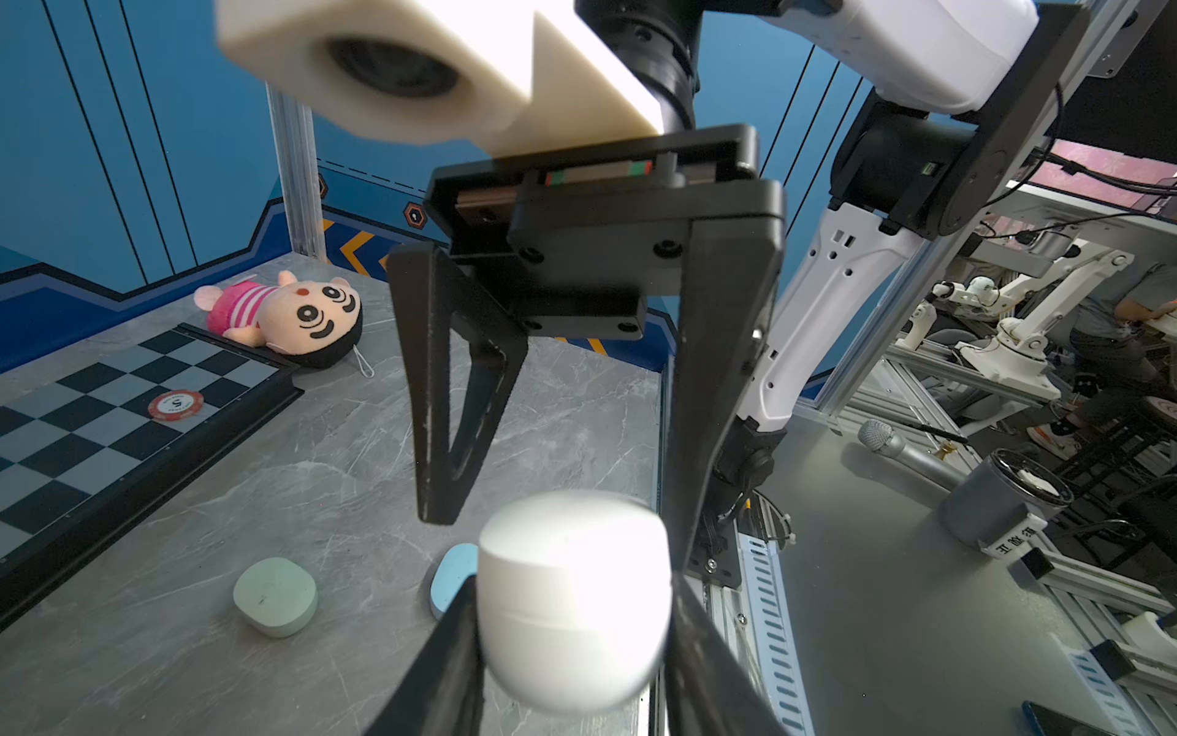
How much length does the pale green case @ 274,596 have? A rough figure will do. approx. 0.06m
Depth estimate for the red chip @ 176,406, please. A rough figure will do. approx. 0.40m
Which of the white oval charging case @ 574,599 and the pale green case @ 274,596 is the camera farther from? the pale green case
